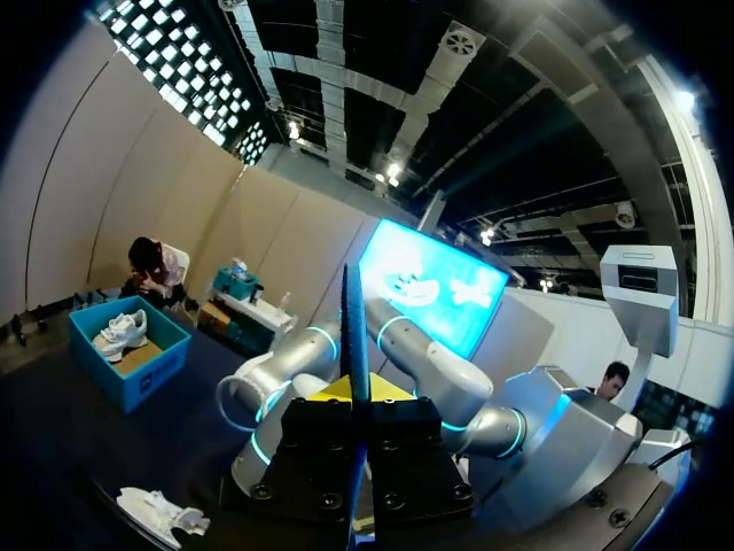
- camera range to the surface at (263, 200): 95 in
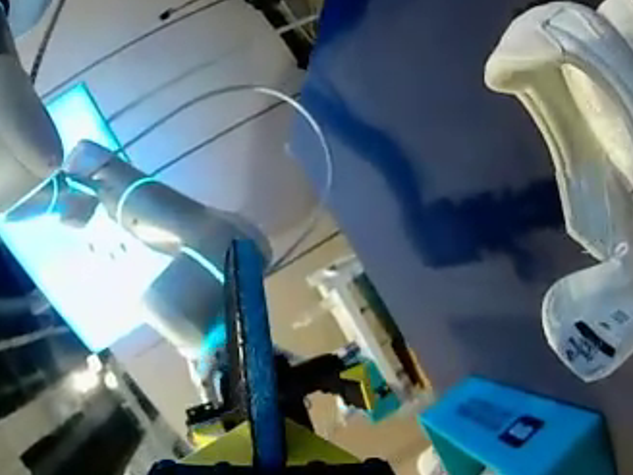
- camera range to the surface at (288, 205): 89 in
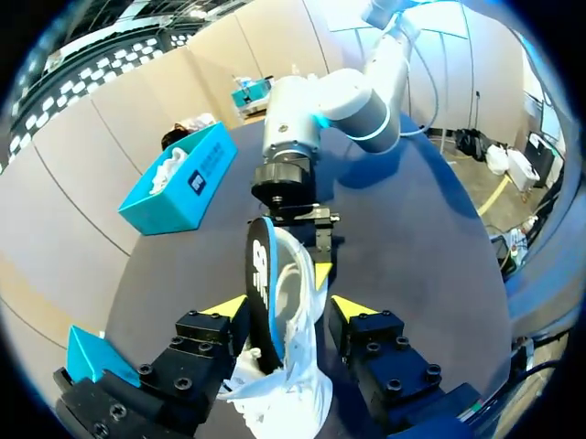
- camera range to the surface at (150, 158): 66 in
